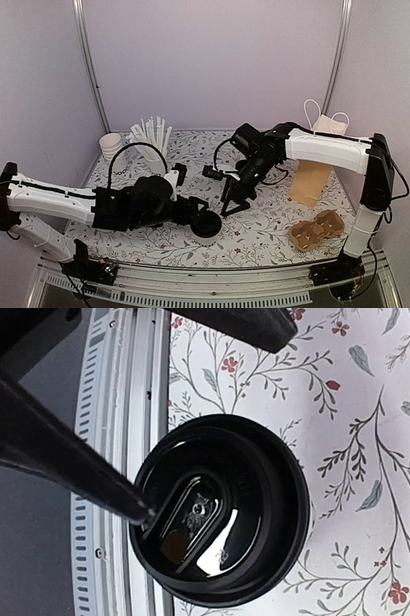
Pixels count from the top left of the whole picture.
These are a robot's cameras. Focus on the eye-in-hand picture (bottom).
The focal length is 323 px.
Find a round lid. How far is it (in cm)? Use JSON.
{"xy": [223, 511], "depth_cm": 12.7}
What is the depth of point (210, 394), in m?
0.285
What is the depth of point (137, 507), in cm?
8.0
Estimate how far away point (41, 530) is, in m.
0.357
